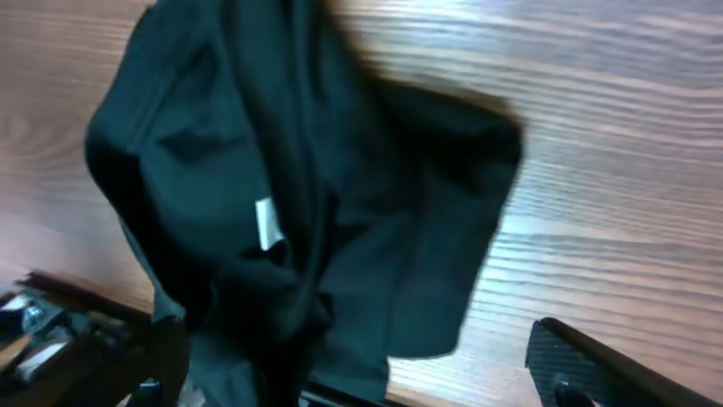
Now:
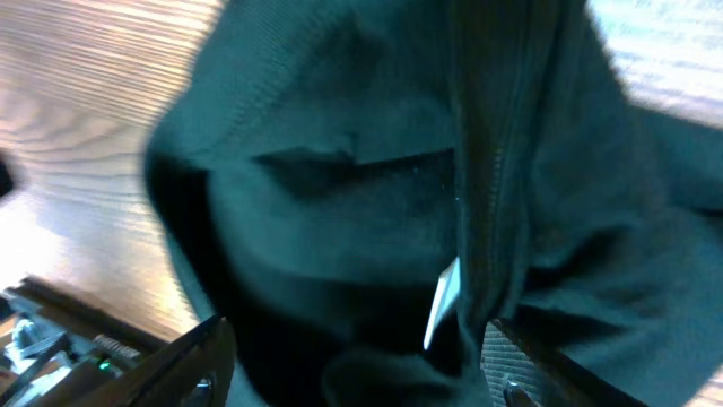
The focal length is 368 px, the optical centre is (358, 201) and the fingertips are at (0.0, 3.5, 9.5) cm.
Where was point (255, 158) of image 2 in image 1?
[160, 142]
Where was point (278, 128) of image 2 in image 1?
[168, 119]
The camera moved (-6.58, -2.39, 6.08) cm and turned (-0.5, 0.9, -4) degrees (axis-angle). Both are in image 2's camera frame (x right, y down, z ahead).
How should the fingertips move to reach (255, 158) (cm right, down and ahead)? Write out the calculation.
Match in image 1: (160, 142)
Lens distortion: small
With the camera's turn undone = (160, 142) rotated by (0.5, -0.9, 4) degrees = (157, 124)
Shift in x = 157 - 255 = -98 px
Pixels from centre = 157 - 358 = -201 px
Depth = (focal length × move right - pixels from centre × move ahead) / shift = (368 × (-6.58) - (-201) × 6.08) / (-98) = (-2421.44 - (-1222.08)) / (-98) = -1199.36 / (-98) = 12.2 cm
Right of the camera = (x - centre x) × depth / focal length = (255 - 358) × 12.2 / 368 = -3.4 cm
Down from the camera = (y - centre y) × depth / focal length = (158 - 201) × 12.2 / 368 = -1.4 cm
From the fingertips = (right, down, depth) - fingertips = (-3.4, -1.4, 12.2) - (0.0, 3.5, 9.5) = (-3.4, -4.9, 2.7) cm
Between the fingers? no
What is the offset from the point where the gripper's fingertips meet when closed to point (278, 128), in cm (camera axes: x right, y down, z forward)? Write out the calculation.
Match in image 1: (168, 119)
Lens distortion: small
With the camera's turn undone = (168, 119) rotated by (0.5, -0.9, 4) degrees = (167, 102)
Shift in x = 167 - 278 = -111 px
Pixels from centre = 167 - 358 = -191 px
Depth = (focal length × move right - pixels from centre × move ahead) / shift = (368 × (-6.58) - (-191) × 6.08) / (-111) = (-2421.44 - (-1161.28)) / (-111) = -1260.16 / (-111) = 11.4 cm
Right of the camera = (x - centre x) × depth / focal length = (278 - 358) × 11.4 / 368 = -2.5 cm
Down from the camera = (y - centre y) × depth / focal length = (128 - 201) × 11.4 / 368 = -2.3 cm
From the fingertips = (right, down, depth) - fingertips = (-2.5, -2.3, 11.4) - (0.0, 3.5, 9.5) = (-2.5, -5.8, 1.9) cm
Between the fingers? no
